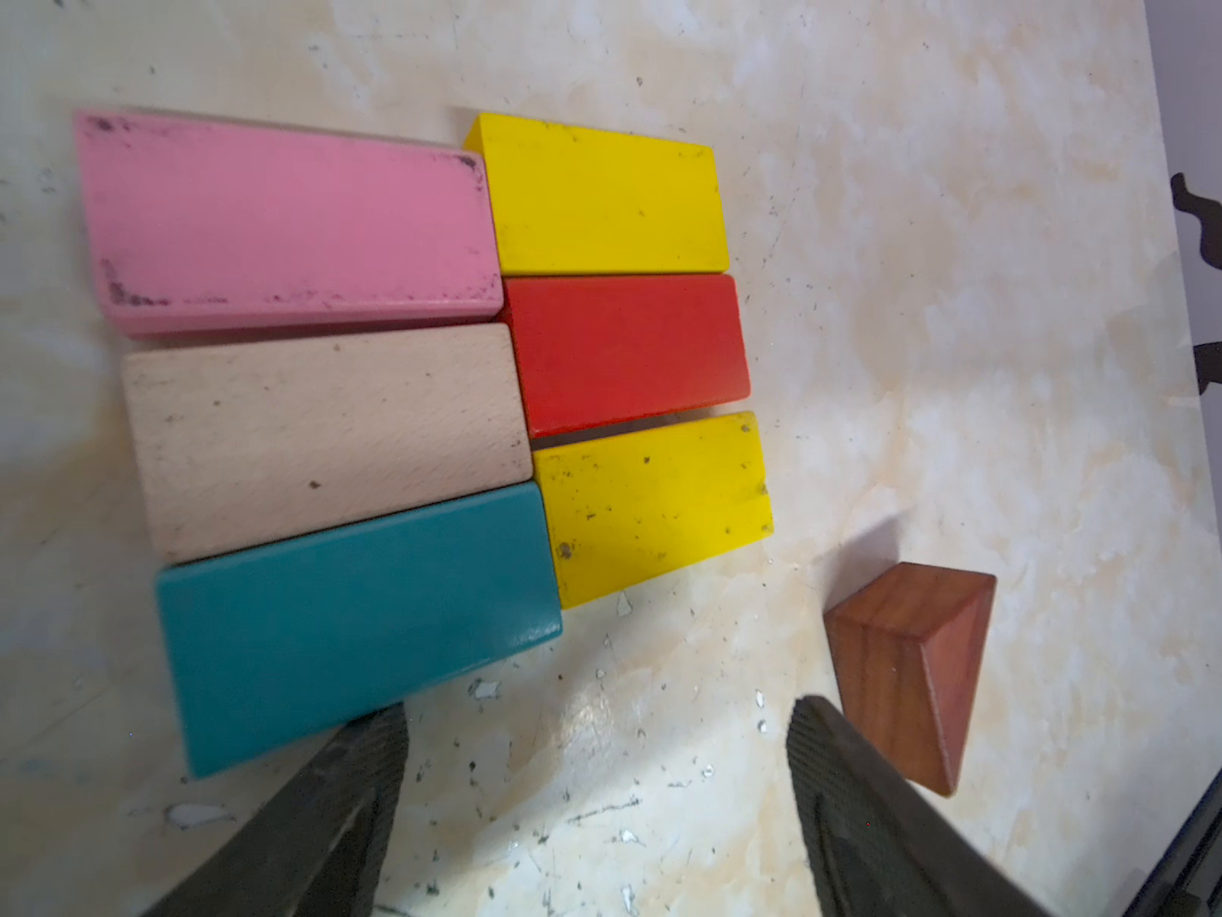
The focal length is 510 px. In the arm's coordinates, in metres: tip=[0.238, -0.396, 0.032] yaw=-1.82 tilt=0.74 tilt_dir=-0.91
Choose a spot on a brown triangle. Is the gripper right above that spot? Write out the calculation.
Brown triangle: pixel (910, 676)
Going straight down, the gripper lands at: (544, 692)
Gap right in the picture ≈ 0.099 m
Gap up in the picture ≈ -0.007 m, after correcting for the viewing angle (in raw pixels, the point is above the landing spot)
Picture right, in the arm's axes = (cos(yaw), sin(yaw)) = (cos(-1.82), sin(-1.82)) = (-0.247, -0.969)
Picture up, in the arm's axes = (-sin(yaw), cos(yaw)) = (0.969, -0.247)
Move = gap right × picture right + gap up × picture up = 0.099 × (-0.247, -0.969) + (-0.007) × (0.969, -0.247) = (-0.031, -0.094) m
Goal = tip + move = (0.238, -0.396) + (-0.031, -0.094) = (0.207, -0.490) m
Distance to move = √((-0.031)² + (-0.094)²) = 0.099 m
Lined up (within 0.02 m)? 0.099 ≥ 0.02, so no
